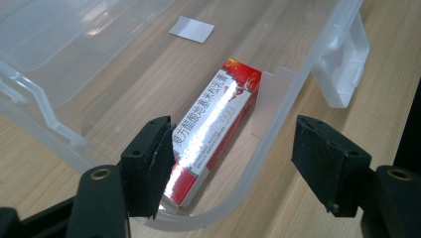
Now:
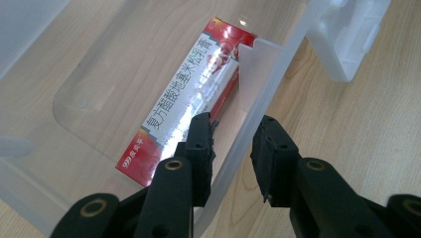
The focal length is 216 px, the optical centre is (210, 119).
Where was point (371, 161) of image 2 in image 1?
hidden
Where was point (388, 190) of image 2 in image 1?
hidden
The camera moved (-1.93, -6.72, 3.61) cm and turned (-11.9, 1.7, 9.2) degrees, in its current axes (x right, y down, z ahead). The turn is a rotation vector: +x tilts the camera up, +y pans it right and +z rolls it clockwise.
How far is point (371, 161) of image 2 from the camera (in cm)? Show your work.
Same point in image 1: hidden, so can't triangulate
Estimated depth: about 16.7 cm
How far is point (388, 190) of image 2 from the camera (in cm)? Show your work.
Same point in image 1: hidden, so can't triangulate
Estimated depth: about 16.0 cm
